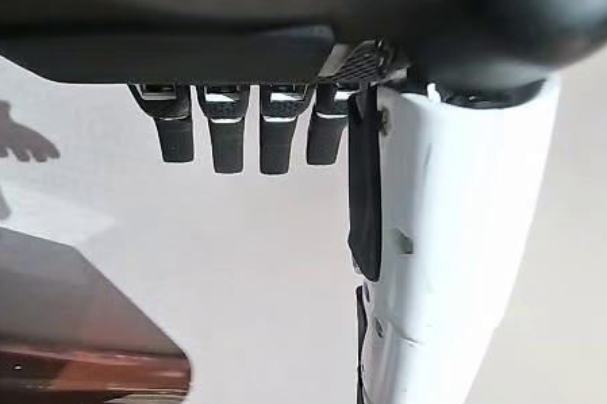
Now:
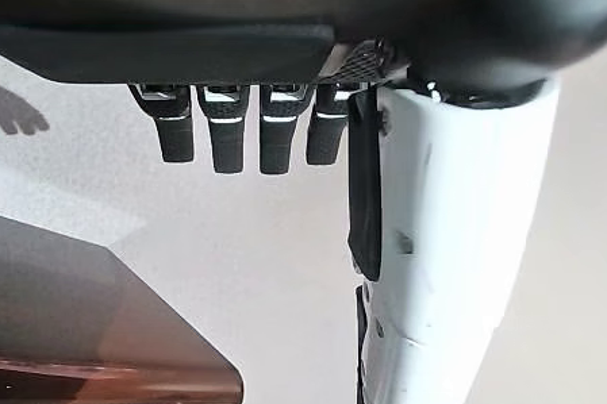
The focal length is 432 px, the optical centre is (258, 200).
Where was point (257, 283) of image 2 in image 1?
[242, 284]
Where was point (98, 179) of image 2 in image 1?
[64, 179]
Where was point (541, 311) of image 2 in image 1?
[546, 305]
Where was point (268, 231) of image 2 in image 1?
[250, 231]
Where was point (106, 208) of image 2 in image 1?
[74, 209]
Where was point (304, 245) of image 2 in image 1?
[291, 245]
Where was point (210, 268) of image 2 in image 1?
[189, 269]
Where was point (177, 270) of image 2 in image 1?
[154, 271]
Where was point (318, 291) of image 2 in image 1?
[309, 292]
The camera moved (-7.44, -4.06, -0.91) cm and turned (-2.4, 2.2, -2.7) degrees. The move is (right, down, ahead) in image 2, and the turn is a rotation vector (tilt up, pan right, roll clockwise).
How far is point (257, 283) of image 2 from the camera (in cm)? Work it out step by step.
Same point in image 1: (242, 284)
Lens distortion: small
Corrected for the turn = (242, 284) rotated by (2.4, -2.2, 2.7) degrees = (222, 264)
Parallax in x = 222 - 257 = -35 px
Pixels from centre = 222 - 258 = -36 px
Depth = (focal length * move right - pixels from centre * move ahead) / parallax = (432 * (-7.44) - (-36) * (-0.91)) / (-35) = (-3214.08 - 32.76) / (-35) = -3246.84 / (-35) = 92.8 cm
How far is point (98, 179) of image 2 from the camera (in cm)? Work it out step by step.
Same point in image 1: (64, 179)
Lens distortion: small
Corrected for the turn = (64, 179) rotated by (2.4, -2.2, 2.7) degrees = (45, 151)
Parallax in x = 45 - 98 = -53 px
Pixels from centre = 45 - 258 = -213 px
Depth = (focal length * move right - pixels from centre * move ahead) / parallax = (432 * (-7.44) - (-213) * (-0.91)) / (-53) = (-3214.08 - 193.83) / (-53) = -3407.91 / (-53) = 64.3 cm
